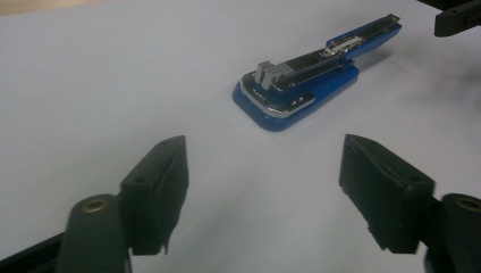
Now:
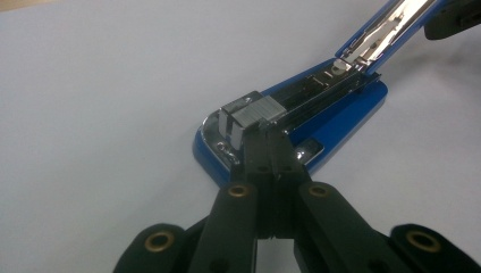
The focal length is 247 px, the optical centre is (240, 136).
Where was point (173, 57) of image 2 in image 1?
[211, 42]
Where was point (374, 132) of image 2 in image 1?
[349, 97]
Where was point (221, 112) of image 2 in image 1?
[259, 67]
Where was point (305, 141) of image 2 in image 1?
[304, 93]
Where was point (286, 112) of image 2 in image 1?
[294, 71]
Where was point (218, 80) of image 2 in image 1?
[244, 59]
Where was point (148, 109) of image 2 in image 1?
[199, 72]
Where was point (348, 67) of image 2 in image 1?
[333, 53]
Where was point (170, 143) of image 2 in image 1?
[217, 93]
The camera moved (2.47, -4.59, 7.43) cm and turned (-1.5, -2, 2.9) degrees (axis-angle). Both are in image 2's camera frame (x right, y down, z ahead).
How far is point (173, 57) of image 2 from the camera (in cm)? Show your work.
Match in image 1: (211, 42)
Lens distortion: small
Without the rotation = (211, 42) rotated by (1.5, 2, -2.9) degrees = (215, 36)
Shift in x = 215 − 173 = 42 px
Pixels from centre = 215 − 240 = -25 px
Depth = (focal length × move right − pixels from centre × move ahead) / shift = (247 × 2.47 − (-25) × 7.43) / 42 = (610.09 − (-185.75)) / 42 = 795.84 / 42 = 18.9 cm
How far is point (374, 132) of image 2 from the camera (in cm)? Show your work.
Match in image 1: (349, 97)
Lens distortion: small
Without the rotation = (349, 97) rotated by (1.5, 2, -2.9) degrees = (358, 84)
Shift in y = 84 − 132 = -48 px
Pixels from centre = 84 − 136 = -52 px
Depth = (focal length × move down − pixels from centre × move ahead) / shift = (247 × (-4.59) − (-52) × 7.43) / (-48) = (-1133.73 − (-386.36)) / (-48) = -747.37 / (-48) = 15.6 cm
